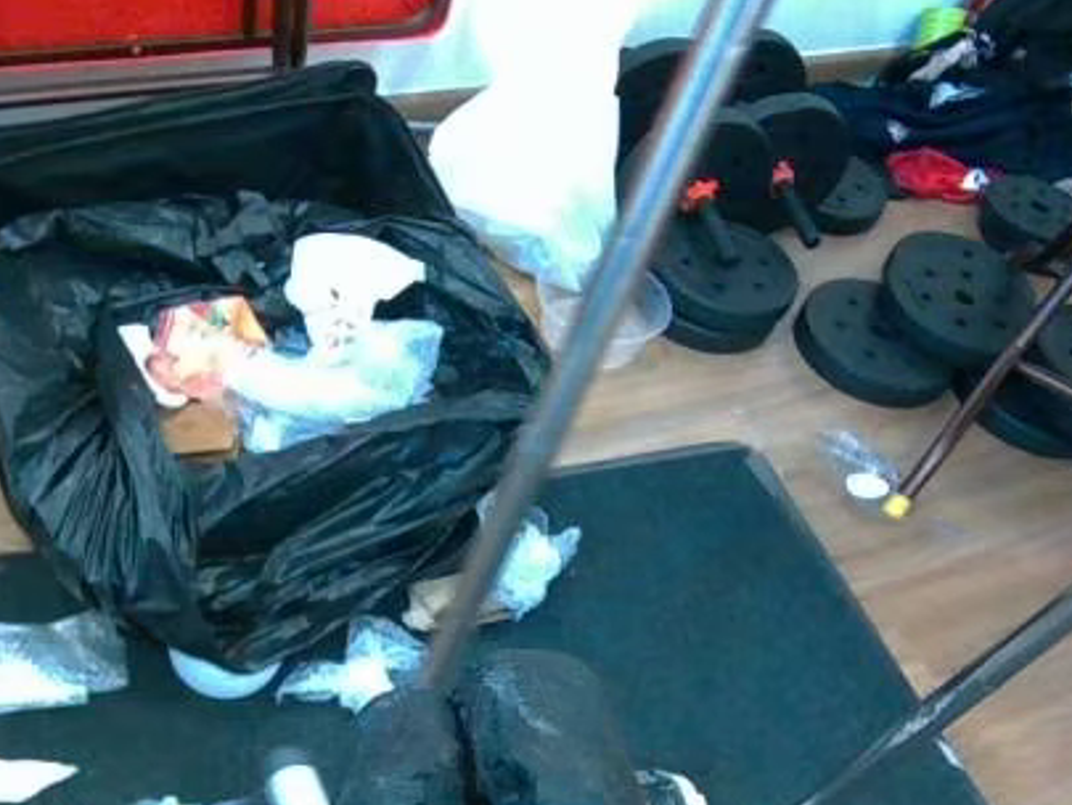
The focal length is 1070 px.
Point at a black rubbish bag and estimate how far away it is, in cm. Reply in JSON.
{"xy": [59, 231], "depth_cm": 94.5}
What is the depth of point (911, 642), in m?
1.17
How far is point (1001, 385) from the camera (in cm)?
136.5
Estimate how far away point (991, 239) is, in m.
1.61
